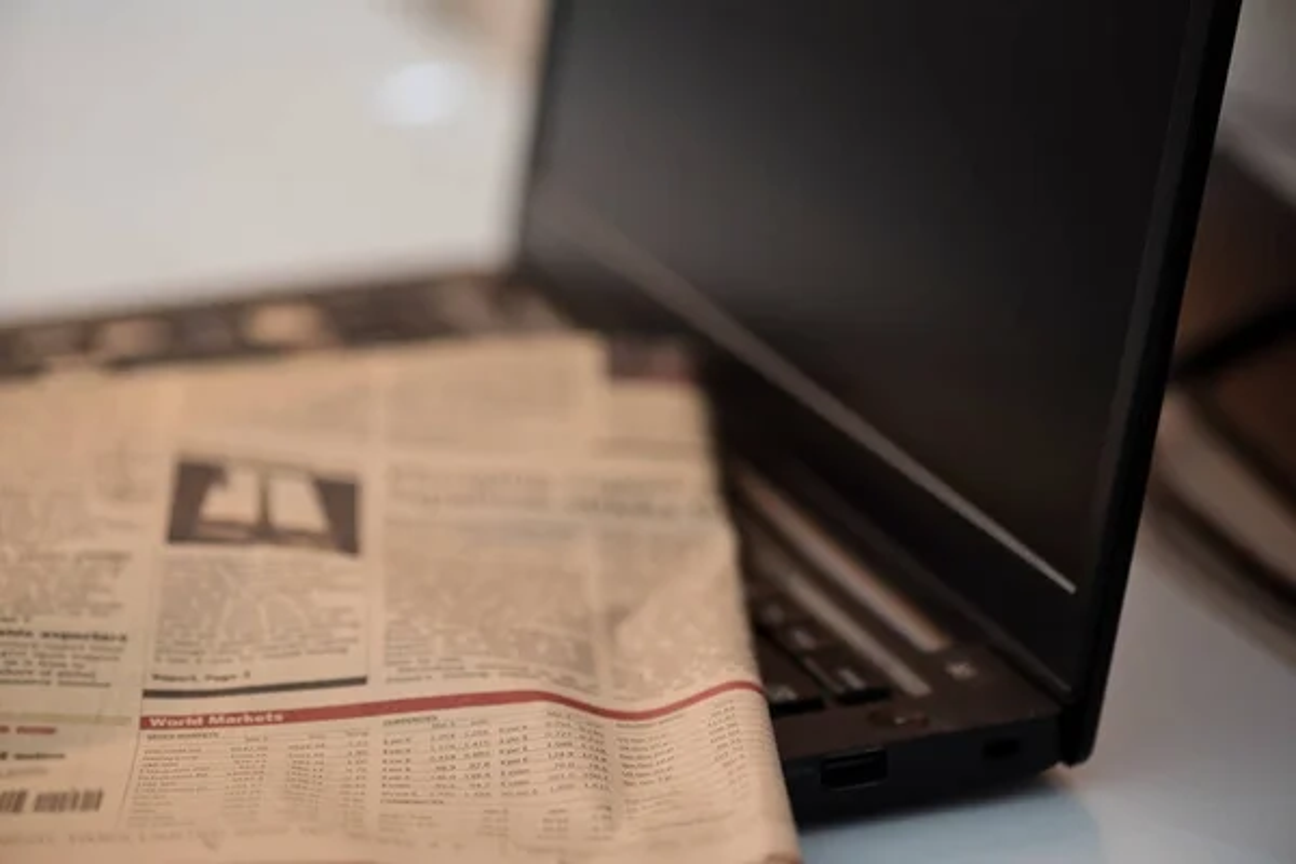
Work out how far the surface at (x=962, y=614) is from the keyboard key at (x=845, y=677). (in centimeters)
around 3.2 centimeters
What distance separates the laptop keyboard at (x=804, y=657) from the camera in centimeters?
around 56.5 centimeters
what is distance of the keyboard key at (x=845, y=677) to the camera
(in centimeters)
around 55.6 centimeters
Is the separation between the surface at (x=614, y=588) and the camera under 30 centimeters?
no
Need depth of the surface at (x=962, y=614) from the camera. (in centimeters)
around 57.1 centimeters
For the log: distance between the laptop keyboard at (x=804, y=657) and the surface at (x=1135, y=20) in centimeters?
around 15.0 centimeters
Estimate depth: the surface at (x=1135, y=20). (in centimeters)
around 50.7 centimeters
What distance separates the surface at (x=426, y=575) from the camera in centimeters?
around 57.6 centimeters
